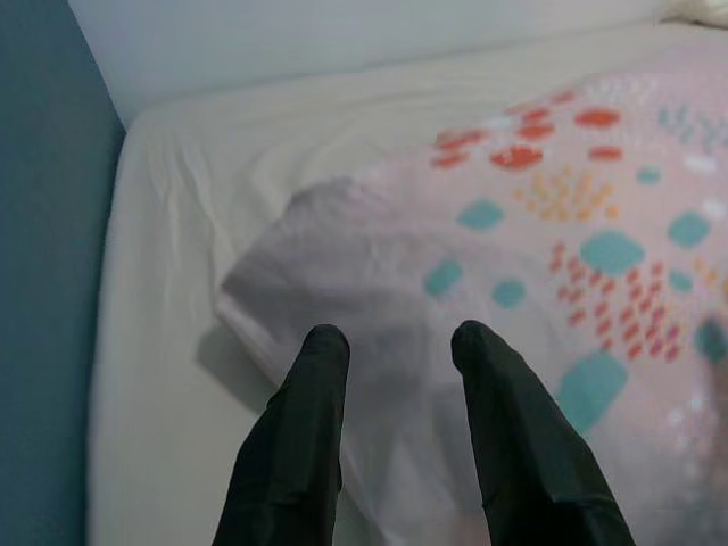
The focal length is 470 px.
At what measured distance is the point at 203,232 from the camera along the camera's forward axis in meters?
0.567

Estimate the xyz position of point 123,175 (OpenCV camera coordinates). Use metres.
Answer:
(-0.360, -0.140, 0.683)

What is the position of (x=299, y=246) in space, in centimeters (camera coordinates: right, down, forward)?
(-4.7, -1.7, 32.7)

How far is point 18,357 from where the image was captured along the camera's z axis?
32.6 centimetres

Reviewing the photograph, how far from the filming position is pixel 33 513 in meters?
0.295

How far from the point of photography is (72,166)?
541 mm

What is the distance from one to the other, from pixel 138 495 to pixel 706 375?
1.179 feet

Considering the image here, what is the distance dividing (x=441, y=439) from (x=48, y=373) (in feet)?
1.032

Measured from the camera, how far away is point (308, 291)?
307 millimetres

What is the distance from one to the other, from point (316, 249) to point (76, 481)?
26.2 cm

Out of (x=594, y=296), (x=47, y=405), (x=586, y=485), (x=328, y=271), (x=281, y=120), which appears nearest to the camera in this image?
(x=586, y=485)

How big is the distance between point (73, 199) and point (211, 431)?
1.077ft

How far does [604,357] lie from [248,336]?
9.71 inches

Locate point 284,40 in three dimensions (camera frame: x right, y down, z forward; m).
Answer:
(-0.156, -0.439, 0.883)

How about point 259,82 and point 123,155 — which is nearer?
point 123,155

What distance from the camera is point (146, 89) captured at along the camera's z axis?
2.828ft

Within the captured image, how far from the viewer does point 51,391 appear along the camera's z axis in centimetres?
35.7

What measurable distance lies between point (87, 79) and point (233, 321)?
592 mm

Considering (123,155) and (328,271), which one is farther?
(123,155)

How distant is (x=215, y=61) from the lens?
87.1 centimetres

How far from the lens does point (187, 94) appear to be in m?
0.885

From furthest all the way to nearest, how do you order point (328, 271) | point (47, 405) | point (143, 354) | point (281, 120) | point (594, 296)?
point (281, 120) → point (143, 354) → point (47, 405) → point (328, 271) → point (594, 296)

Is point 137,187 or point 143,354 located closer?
point 143,354
